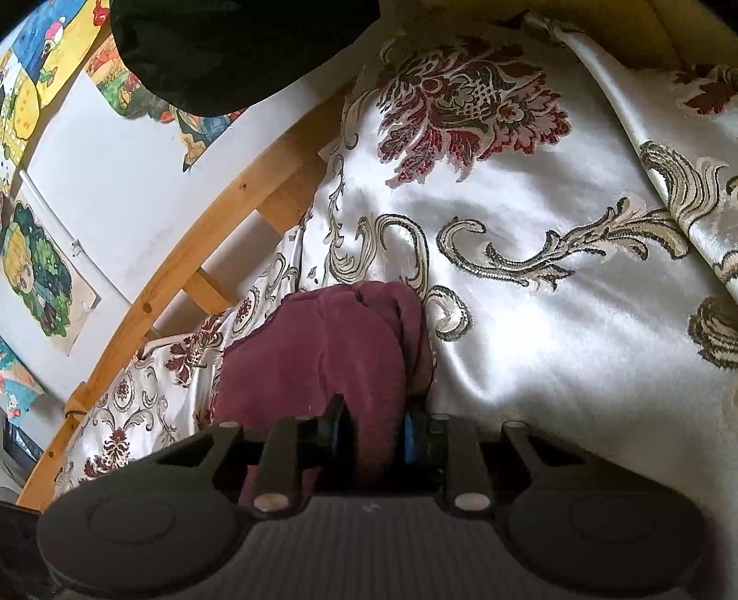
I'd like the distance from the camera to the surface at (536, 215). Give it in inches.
It's 5.6 in away.
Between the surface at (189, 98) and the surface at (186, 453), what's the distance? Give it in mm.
Roughly 277 mm in a straight line.
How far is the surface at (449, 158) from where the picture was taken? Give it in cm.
Depth: 18.8 cm.
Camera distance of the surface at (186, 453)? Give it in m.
0.069 m or so.
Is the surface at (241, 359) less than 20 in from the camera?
yes
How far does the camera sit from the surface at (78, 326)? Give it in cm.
Close to 57.9 cm.
